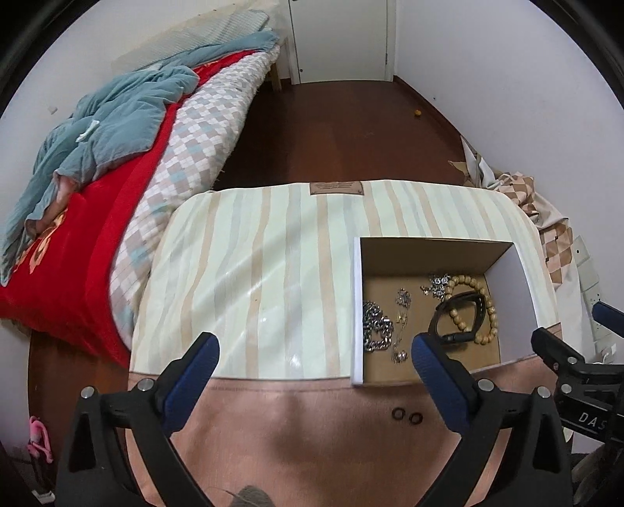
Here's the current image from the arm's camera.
Input: What is the distance between the camera and the striped cover located at x=273, y=273? No need to be exact.
Output: Roughly 27 centimetres from the viewpoint.
Input: Quick check: how far is the open white cardboard box located at x=357, y=308 from the striped cover located at x=273, y=273? No need to be exact.
Output: Roughly 13 centimetres in a straight line.
Input: Estimate, in the real 3D scene, the distance from the black wristband located at x=460, y=311 to the spot at pixel x=257, y=201. No need to be exact.
Output: 30 centimetres
Input: What depth would a depth sensor at the camera report for the black wristband located at x=460, y=311? No need to be exact.
Output: Its depth is about 23 centimetres.
Input: does the camera sit more than 35 centimetres from the open white cardboard box located at x=357, y=308
Output: Nope
Input: Estimate the camera's range to the spot at pixel x=374, y=455. No need to be exact.
Output: 17 centimetres, roughly.
Input: How far away does the spot at pixel x=372, y=135 sit from the point where this was shot? No need to be exact.
Output: Roughly 115 centimetres.
